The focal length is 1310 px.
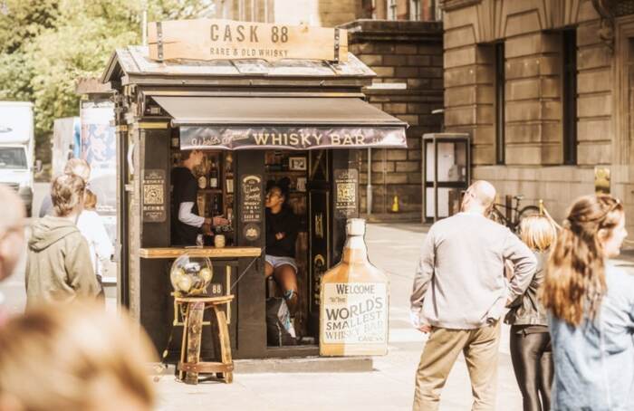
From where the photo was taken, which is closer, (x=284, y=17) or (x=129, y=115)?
(x=129, y=115)

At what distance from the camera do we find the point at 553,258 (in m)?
5.16

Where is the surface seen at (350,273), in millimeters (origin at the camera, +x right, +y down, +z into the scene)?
(294, 591, 11344)

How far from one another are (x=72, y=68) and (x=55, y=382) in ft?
174

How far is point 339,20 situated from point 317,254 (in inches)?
1548

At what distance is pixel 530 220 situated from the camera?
8.27 meters

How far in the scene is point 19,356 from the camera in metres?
1.70

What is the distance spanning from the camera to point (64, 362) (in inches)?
66.4

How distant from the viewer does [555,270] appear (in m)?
5.13

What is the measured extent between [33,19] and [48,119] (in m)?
7.92

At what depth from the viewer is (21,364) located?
169 cm

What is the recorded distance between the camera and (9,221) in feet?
12.8

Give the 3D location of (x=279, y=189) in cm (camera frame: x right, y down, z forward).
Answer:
(-35, -15, 1226)

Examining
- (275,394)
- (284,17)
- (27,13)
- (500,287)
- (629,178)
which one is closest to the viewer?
(500,287)

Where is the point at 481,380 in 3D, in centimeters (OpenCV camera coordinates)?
(101, 108, 807)

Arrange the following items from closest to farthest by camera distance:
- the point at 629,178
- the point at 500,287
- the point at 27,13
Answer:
the point at 500,287, the point at 629,178, the point at 27,13

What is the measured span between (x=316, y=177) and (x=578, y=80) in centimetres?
1826

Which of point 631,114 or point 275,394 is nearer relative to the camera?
point 275,394

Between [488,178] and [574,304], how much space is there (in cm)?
2894

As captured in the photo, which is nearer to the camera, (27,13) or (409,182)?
(409,182)

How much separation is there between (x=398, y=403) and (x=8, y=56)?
63.8 metres

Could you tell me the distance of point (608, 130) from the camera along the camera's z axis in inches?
1114

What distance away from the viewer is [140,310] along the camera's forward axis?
11.2 metres
